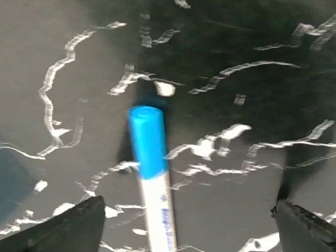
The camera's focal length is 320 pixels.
Is the blue cap at column 147, row 142 less than 0.7 inches from the gripper's fingertips?
no
